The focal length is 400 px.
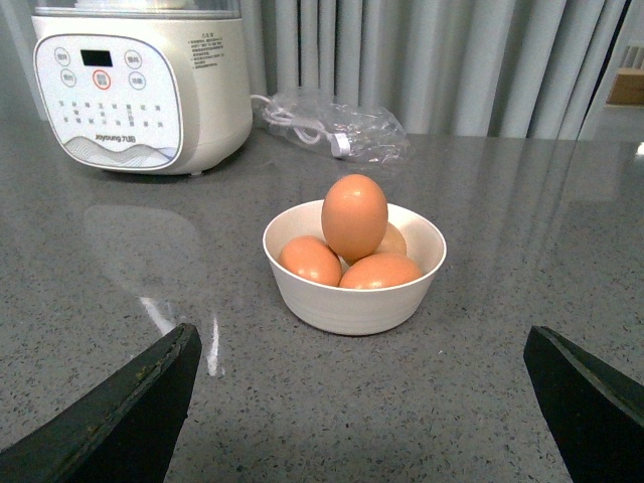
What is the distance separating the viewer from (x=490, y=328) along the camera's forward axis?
25.8 cm

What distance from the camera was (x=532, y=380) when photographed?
0.322ft

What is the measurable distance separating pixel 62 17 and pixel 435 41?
0.479m

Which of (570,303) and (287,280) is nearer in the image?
(287,280)

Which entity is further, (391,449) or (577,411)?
(391,449)

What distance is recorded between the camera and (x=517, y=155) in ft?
1.896

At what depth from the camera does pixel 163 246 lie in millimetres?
342

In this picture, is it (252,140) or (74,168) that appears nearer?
(74,168)

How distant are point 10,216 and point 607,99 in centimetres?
81.5

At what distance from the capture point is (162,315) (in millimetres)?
265

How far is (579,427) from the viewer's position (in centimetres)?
8.2

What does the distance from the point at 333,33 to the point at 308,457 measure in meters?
0.593

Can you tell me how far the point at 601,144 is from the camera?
63.0 centimetres

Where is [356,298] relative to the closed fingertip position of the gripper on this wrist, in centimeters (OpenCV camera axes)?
(1.1, 0.6, 11.8)

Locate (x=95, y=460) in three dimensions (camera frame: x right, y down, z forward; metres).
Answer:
(-0.036, 0.033, 0.062)

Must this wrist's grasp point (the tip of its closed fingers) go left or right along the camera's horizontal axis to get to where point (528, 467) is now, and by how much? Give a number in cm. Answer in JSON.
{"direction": "right", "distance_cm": 8.5}

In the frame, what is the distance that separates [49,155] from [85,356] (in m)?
0.438

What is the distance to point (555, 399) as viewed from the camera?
89mm

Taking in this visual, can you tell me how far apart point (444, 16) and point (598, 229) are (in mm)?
388

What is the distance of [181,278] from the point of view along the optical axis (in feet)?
0.989

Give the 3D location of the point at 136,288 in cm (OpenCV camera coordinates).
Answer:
(-13.5, 3.0, 29.0)

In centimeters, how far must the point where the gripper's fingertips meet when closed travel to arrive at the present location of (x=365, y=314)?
13.2

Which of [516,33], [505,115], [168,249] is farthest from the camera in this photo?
[505,115]

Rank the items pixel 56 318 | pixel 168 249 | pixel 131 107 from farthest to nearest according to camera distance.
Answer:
pixel 131 107
pixel 168 249
pixel 56 318

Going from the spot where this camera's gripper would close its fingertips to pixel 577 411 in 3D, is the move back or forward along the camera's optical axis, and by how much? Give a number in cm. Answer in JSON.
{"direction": "back", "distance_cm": 1.8}

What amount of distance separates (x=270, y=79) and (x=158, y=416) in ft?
2.160

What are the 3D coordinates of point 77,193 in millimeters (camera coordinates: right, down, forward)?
(-268, -58, 435)
